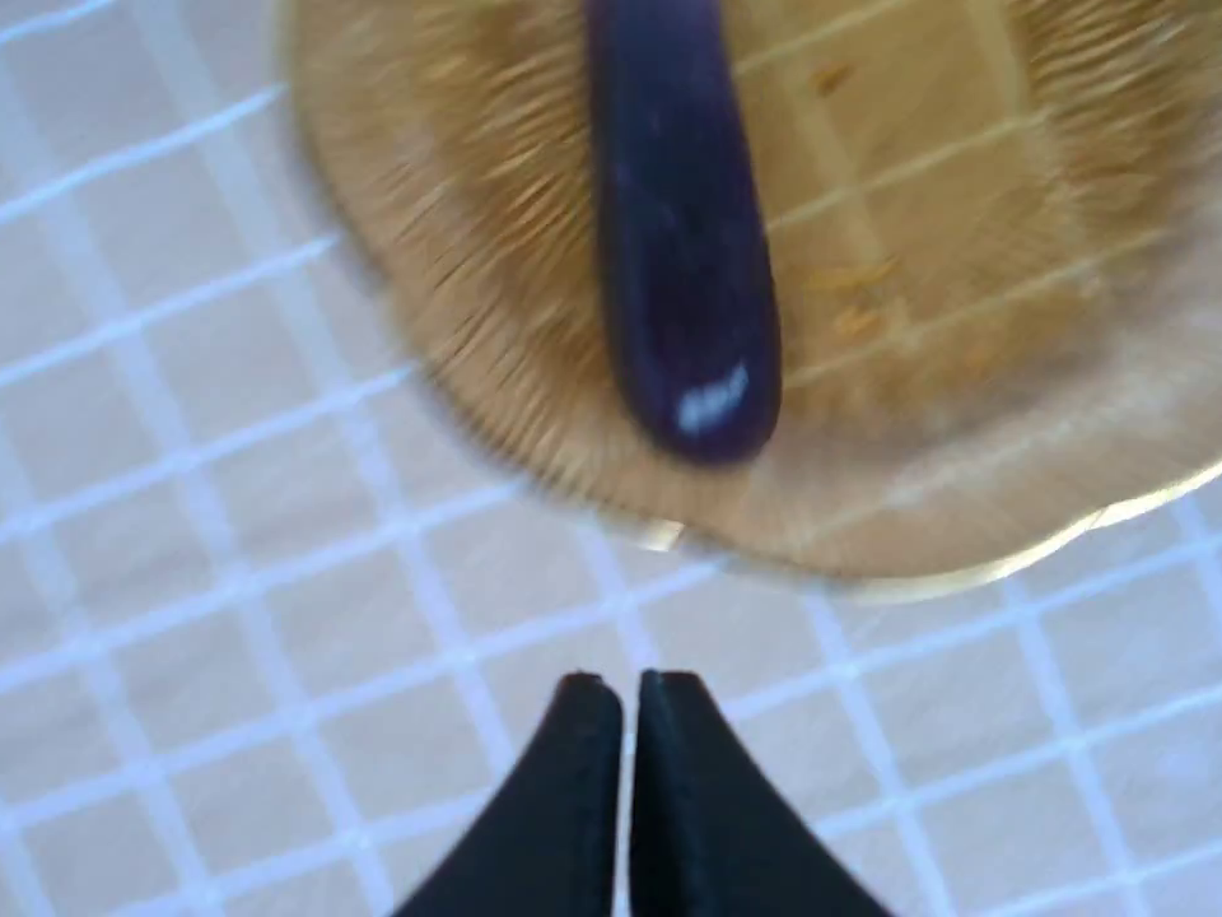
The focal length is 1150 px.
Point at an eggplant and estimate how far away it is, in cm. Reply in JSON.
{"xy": [690, 303], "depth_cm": 26.6}
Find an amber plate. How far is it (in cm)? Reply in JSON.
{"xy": [1074, 180], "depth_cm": 27.9}
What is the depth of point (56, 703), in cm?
30.8
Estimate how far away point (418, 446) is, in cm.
29.5
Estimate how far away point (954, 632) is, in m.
0.29
